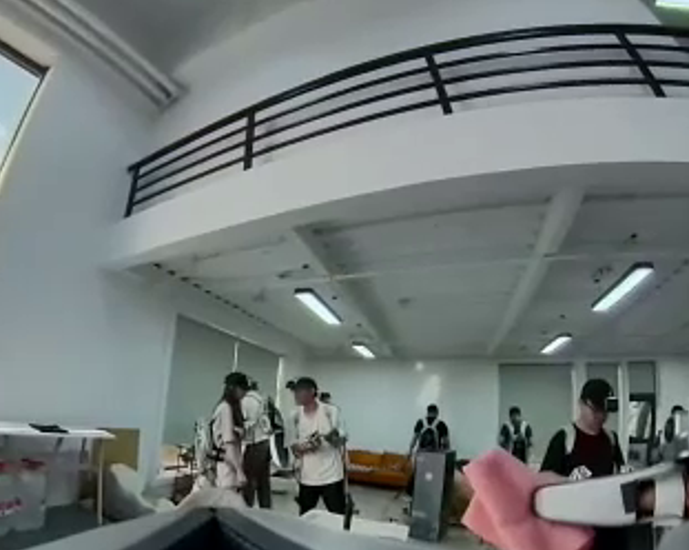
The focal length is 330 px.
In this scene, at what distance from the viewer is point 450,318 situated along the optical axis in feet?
15.390

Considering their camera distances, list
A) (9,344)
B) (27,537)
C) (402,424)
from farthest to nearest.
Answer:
(402,424) > (9,344) > (27,537)

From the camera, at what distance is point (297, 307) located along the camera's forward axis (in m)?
4.420

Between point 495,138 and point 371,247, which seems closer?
point 495,138

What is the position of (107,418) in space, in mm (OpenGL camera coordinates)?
(-2064, -1271, -2306)

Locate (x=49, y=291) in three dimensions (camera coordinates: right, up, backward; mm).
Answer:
(-2318, -34, -2017)

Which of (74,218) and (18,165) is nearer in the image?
(18,165)

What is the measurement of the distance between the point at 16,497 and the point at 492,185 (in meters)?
3.366

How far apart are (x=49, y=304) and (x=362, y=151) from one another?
8.536 ft

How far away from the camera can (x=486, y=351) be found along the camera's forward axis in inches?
230.88

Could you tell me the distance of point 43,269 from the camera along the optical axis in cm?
199.6

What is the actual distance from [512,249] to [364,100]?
1.695 meters

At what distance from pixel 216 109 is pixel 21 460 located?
3.481m

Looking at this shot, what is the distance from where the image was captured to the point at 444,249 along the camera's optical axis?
309.6cm

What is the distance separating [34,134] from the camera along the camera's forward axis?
6.813ft

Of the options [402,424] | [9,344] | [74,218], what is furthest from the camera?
[402,424]

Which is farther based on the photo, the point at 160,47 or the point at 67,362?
the point at 160,47

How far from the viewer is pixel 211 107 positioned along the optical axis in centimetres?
313.4

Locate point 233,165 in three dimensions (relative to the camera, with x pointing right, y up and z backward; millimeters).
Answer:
(-842, 924, -2658)

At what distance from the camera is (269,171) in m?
2.269

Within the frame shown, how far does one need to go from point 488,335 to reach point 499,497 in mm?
5626

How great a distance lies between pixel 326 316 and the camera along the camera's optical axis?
12.270ft

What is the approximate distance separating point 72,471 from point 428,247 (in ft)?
11.360
